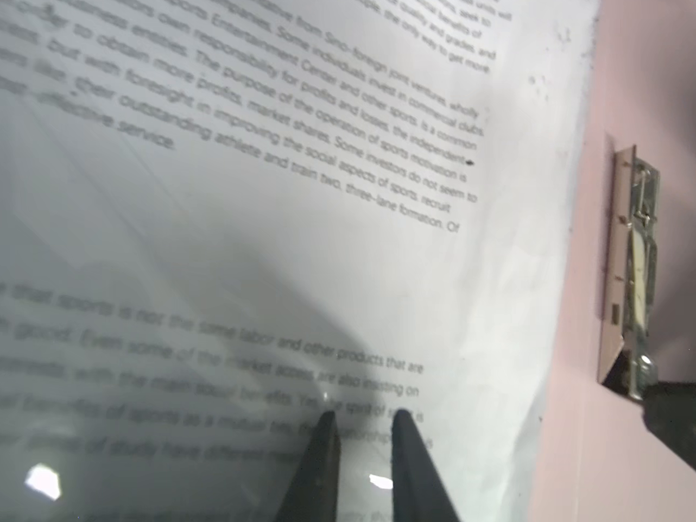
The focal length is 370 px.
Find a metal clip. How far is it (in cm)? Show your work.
Location: (625, 362)
Edges: (606, 273), (655, 273)
Size in the image = 655 − 606 = 49 px
Physical size ≈ 2.0 cm
Depth = focal length × physical size / size in the image = 370 × 2.0 / 49 = 15.1 cm
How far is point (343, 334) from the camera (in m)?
0.100
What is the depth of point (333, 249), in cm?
10.1
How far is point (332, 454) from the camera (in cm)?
8.3
